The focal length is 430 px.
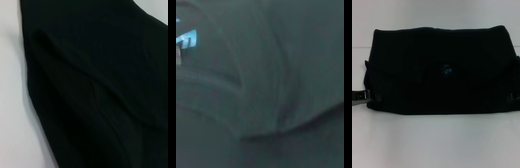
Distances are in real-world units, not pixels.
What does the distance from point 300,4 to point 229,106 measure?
0.272 feet

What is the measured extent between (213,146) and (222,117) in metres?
0.019

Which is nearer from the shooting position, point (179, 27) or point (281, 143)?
point (281, 143)

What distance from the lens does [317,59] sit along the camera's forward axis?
26.9cm

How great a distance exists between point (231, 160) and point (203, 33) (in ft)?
0.339

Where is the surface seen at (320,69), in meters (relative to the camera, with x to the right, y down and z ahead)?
(0.037, -0.009, 0.265)

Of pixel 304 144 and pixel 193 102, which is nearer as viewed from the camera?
pixel 304 144

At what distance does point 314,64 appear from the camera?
269 mm

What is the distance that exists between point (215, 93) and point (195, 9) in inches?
3.09

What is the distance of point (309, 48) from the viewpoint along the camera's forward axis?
0.900 ft

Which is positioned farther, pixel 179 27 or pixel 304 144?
pixel 179 27

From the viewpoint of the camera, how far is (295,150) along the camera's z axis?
0.255 meters

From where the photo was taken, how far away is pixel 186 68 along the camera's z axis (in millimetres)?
324

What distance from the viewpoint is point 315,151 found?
0.813 feet

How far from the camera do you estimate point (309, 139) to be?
0.252m

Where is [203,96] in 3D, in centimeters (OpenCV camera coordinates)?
(-3.8, 0.8, 30.5)

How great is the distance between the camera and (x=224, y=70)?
0.999 ft

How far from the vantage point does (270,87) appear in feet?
0.912

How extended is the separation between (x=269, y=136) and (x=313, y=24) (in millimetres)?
77

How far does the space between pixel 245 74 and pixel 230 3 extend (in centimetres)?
6.3

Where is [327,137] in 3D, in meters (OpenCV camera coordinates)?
(0.039, 0.031, 0.247)
